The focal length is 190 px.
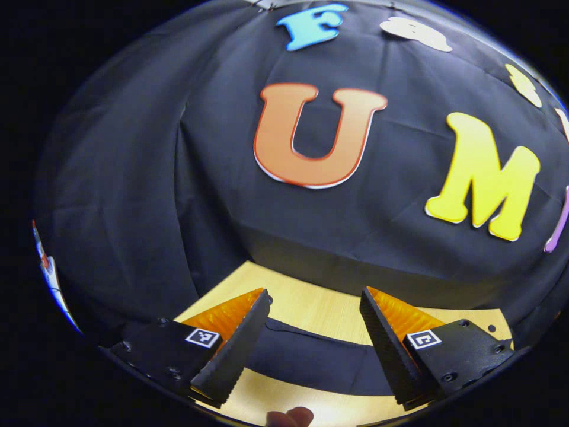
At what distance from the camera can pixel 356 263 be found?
359mm

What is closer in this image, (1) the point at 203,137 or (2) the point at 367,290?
(2) the point at 367,290

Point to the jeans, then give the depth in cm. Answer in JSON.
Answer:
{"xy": [310, 356], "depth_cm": 29.9}

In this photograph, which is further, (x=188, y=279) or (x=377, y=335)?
(x=188, y=279)

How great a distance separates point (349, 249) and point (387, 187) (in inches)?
6.13

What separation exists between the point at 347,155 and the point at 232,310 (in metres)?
0.312

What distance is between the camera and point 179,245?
63.2 centimetres

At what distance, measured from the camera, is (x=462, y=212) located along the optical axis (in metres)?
0.250

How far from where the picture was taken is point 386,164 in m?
0.287

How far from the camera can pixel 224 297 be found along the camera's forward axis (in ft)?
1.542

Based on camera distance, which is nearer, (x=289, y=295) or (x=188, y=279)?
(x=289, y=295)

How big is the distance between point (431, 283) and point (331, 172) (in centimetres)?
38.6

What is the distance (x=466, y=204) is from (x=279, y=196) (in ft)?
1.268

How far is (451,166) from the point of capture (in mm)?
236

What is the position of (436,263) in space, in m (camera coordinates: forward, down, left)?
(0.301, 0.127, -0.324)

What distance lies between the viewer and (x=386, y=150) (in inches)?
11.05

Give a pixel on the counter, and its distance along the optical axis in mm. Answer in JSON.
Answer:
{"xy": [310, 305], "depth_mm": 448}

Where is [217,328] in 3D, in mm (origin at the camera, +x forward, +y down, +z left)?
(84, 71, 42)

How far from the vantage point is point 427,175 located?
261mm
